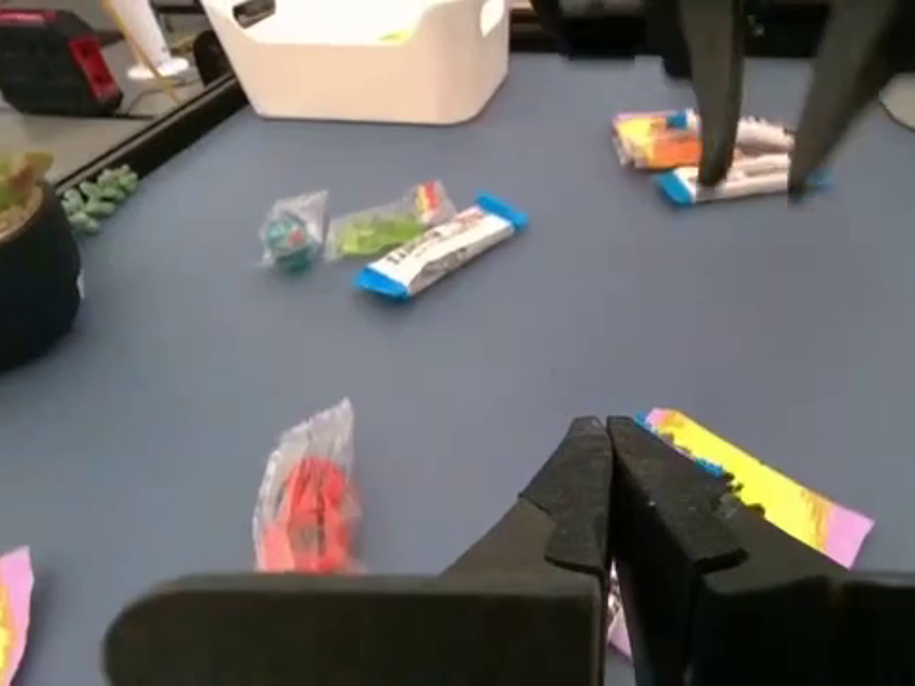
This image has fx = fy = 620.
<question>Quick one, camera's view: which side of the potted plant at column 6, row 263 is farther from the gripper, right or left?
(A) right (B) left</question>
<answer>B</answer>
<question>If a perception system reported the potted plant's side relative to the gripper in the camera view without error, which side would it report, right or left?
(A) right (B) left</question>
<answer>B</answer>
